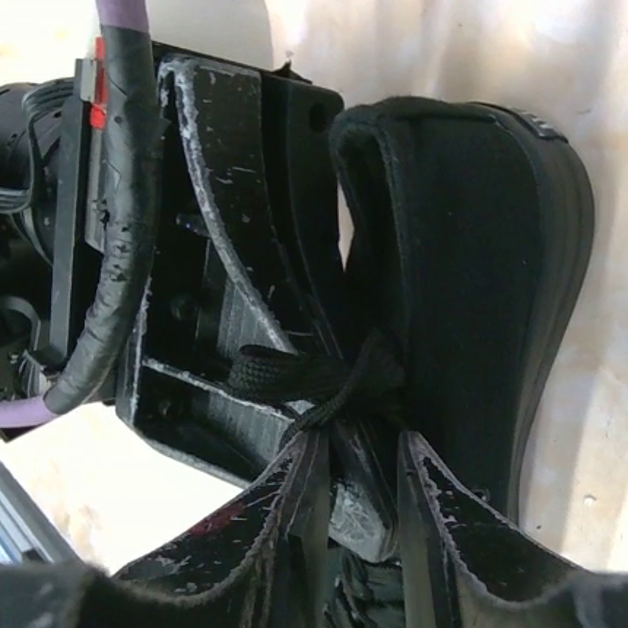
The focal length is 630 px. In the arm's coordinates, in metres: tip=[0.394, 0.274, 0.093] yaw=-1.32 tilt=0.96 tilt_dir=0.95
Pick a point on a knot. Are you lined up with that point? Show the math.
Knot: at (275, 378)
Spot straight below the gripper: (360, 442)
Offset right in the image ≈ -0.017 m
Offset up in the image ≈ 0.015 m
Image right, in the arm's axes = (cos(yaw), sin(yaw)) = (cos(-1.32), sin(-1.32)) = (0.248, -0.969)
Image up, in the arm's axes = (-sin(yaw), cos(yaw)) = (0.969, 0.248)
Move = offset right · image right + offset up · image up = -0.017 · (0.248, -0.969) + 0.015 · (0.969, 0.248) = (0.010, 0.020) m
New position = tip + move = (0.394, 0.274) + (0.010, 0.020) = (0.404, 0.294) m
Length of the move = √(0.010² + 0.020²) = 0.022 m
Lined up (within 0.02 m)? 0.022 ≥ 0.02, so no
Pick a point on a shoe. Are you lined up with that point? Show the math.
Shoe: at (460, 174)
Spot straight below the gripper: (360, 442)
Offset right in the image ≈ 0.012 m
Offset up in the image ≈ 0.062 m
Image right, in the arm's axes = (cos(yaw), sin(yaw)) = (cos(-1.32), sin(-1.32)) = (0.248, -0.969)
Image up, in the arm's axes = (-sin(yaw), cos(yaw)) = (0.969, 0.248)
Move = offset right · image right + offset up · image up = 0.012 · (0.248, -0.969) + 0.062 · (0.969, 0.248) = (0.063, 0.004) m
New position = tip + move = (0.394, 0.274) + (0.063, 0.004) = (0.457, 0.278) m
Length of the move = √(0.063² + 0.004²) = 0.063 m
Lined up (within 0.02 m)? 0.063 ≥ 0.02, so no
